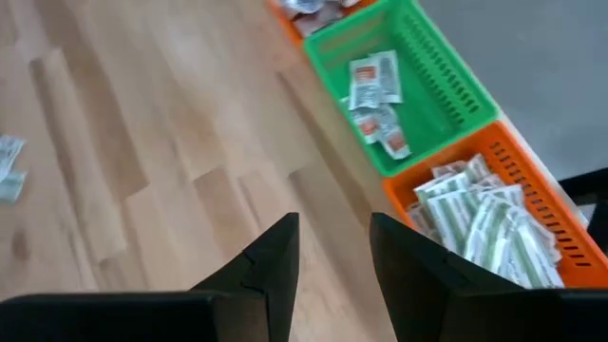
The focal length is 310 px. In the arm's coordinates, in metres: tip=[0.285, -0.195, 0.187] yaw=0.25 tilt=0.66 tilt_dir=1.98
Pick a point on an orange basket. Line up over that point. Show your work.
Orange basket: at (583, 264)
Spot straight below the gripper: (345, 249)
Gap right in the image ≈ 0.183 m
Gap up in the image ≈ -0.015 m
Image right, in the arm's axes = (cos(yaw), sin(yaw)) = (cos(0.25), sin(0.25)) = (0.969, 0.247)
Image up, in the arm's axes = (-sin(yaw), cos(yaw)) = (-0.247, 0.969)
Move = gap right * image right + gap up * image up = 0.183 * (0.969, 0.247) + (-0.015) * (-0.247, 0.969) = (0.181, 0.031) m
New position = tip + move = (0.285, -0.195) + (0.181, 0.031) = (0.466, -0.164) m
Length of the move = sqrt(0.181^2 + 0.031^2) = 0.184 m
Lined up before moving (within 0.02 m)? 0.184 >= 0.02, so no
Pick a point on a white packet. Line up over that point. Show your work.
White packet: at (366, 91)
Spot straight below the gripper: (345, 249)
Gap right in the image ≈ 0.027 m
Gap up in the image ≈ 0.157 m
Image right, in the arm's axes = (cos(yaw), sin(yaw)) = (cos(0.25), sin(0.25)) = (0.969, 0.247)
Image up, in the arm's axes = (-sin(yaw), cos(yaw)) = (-0.247, 0.969)
Move = gap right * image right + gap up * image up = 0.027 * (0.969, 0.247) + 0.157 * (-0.247, 0.969) = (-0.013, 0.159) m
New position = tip + move = (0.285, -0.195) + (-0.013, 0.159) = (0.272, -0.036) m
Length of the move = sqrt((-0.013)^2 + 0.159^2) = 0.160 m
Lined up before moving (within 0.02 m)? 0.160 >= 0.02, so no
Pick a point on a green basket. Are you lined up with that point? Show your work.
Green basket: at (448, 107)
Spot straight below the gripper: (345, 249)
Gap right in the image ≈ 0.105 m
Gap up in the image ≈ 0.132 m
Image right, in the arm's axes = (cos(yaw), sin(yaw)) = (cos(0.25), sin(0.25)) = (0.969, 0.247)
Image up, in the arm's axes = (-sin(yaw), cos(yaw)) = (-0.247, 0.969)
Move = gap right * image right + gap up * image up = 0.105 * (0.969, 0.247) + 0.132 * (-0.247, 0.969) = (0.069, 0.154) m
New position = tip + move = (0.285, -0.195) + (0.069, 0.154) = (0.354, -0.041) m
Length of the move = sqrt(0.069^2 + 0.154^2) = 0.169 m
Lined up (within 0.02 m)? 0.169 >= 0.02, so no
